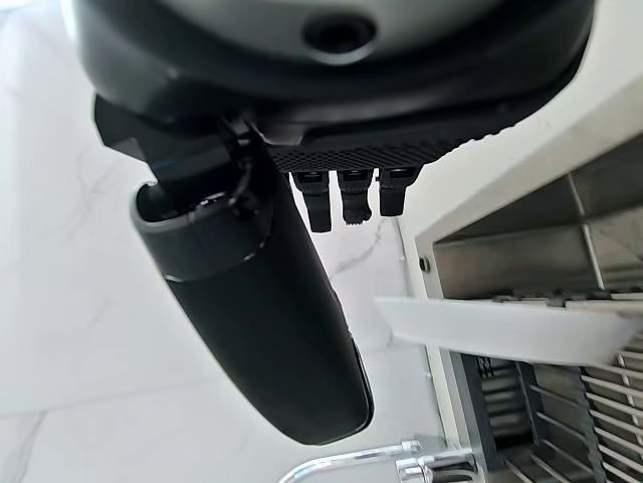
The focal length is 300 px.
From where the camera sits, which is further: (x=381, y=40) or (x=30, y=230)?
(x=30, y=230)

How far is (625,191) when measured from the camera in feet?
0.69

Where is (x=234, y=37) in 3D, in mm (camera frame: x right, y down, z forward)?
(-12, -30, 43)

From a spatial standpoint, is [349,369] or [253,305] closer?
[253,305]

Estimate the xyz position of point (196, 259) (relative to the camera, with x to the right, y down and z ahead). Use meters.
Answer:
(-0.025, 0.001, 0.061)

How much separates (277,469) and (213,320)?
51.4cm

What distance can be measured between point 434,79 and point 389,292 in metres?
0.53

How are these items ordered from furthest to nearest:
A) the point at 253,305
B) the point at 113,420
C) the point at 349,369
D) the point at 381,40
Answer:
the point at 113,420, the point at 349,369, the point at 253,305, the point at 381,40

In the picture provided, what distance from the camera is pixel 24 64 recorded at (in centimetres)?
59.7

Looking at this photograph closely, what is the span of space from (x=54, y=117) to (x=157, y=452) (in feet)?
2.06

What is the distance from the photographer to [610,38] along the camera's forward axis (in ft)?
0.55

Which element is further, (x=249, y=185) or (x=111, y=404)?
(x=111, y=404)

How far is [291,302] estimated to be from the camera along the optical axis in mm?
71

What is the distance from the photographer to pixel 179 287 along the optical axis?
6.5cm

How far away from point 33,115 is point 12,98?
7.0 centimetres

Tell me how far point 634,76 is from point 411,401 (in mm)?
514

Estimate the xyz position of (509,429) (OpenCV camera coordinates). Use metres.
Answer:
(0.230, 0.213, 0.369)

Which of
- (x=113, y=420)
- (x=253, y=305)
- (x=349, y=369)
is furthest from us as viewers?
(x=113, y=420)

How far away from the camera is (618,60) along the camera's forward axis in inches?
6.51

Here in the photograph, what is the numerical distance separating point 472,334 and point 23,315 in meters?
0.69

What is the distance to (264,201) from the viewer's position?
2.48 inches

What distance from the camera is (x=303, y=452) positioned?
0.48 m

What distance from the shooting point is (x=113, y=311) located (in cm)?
51.3
